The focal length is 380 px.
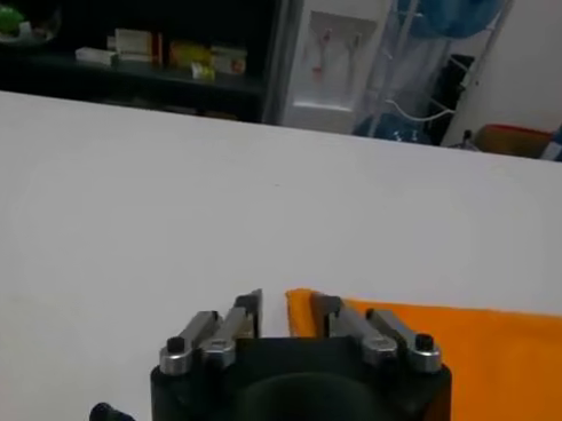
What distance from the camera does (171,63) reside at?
1.526 meters

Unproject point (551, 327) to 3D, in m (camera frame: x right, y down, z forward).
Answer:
(0.180, 0.078, 0.255)

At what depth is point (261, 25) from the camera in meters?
1.562

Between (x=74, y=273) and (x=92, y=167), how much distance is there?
0.393 feet

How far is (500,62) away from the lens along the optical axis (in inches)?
70.70

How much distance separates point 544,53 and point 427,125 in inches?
26.53

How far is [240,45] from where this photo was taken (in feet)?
5.186

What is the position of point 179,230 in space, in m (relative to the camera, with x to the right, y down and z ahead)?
(-0.073, 0.014, 0.269)

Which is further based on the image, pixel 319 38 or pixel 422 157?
pixel 319 38

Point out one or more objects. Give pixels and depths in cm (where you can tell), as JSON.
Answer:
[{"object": "orange shirt", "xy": [451, 348], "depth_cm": 22.7}, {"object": "white water dispenser", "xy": [342, 63]}, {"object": "white worktop", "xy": [129, 195], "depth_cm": 29.0}]

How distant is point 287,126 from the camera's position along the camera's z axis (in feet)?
4.821

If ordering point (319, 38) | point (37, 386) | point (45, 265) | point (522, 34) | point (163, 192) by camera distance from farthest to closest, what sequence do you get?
1. point (522, 34)
2. point (319, 38)
3. point (163, 192)
4. point (45, 265)
5. point (37, 386)

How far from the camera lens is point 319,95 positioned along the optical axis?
4.706ft

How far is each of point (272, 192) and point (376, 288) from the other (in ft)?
0.397

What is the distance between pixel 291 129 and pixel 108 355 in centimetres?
31.3

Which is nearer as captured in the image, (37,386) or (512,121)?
(37,386)

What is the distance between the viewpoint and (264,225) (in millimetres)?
289

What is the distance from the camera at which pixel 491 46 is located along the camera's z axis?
4.579 ft
